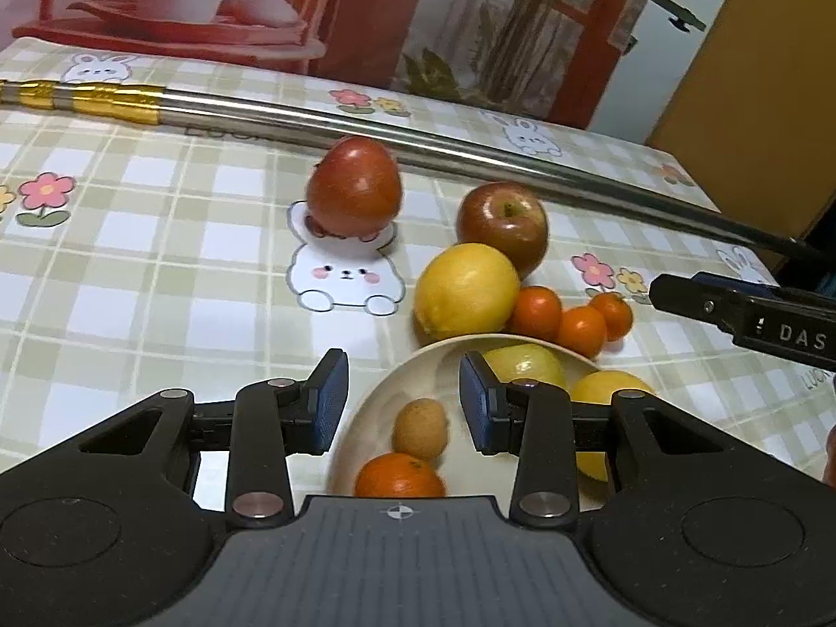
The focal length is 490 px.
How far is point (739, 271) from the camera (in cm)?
44.4
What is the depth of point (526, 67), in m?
0.71
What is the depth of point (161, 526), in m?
0.05
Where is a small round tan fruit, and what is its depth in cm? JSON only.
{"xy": [422, 427], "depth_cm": 19.0}
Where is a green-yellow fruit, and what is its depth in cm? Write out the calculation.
Location: (466, 292)
Edges: (414, 296), (518, 283)
Size in the image = sqrt((518 - 414)^2 + (296 - 283)^2) = 105 px
True size ≈ 5.6 cm
Depth = focal length * true size / size in the image = 490 * 5.6 / 105 = 26.1 cm
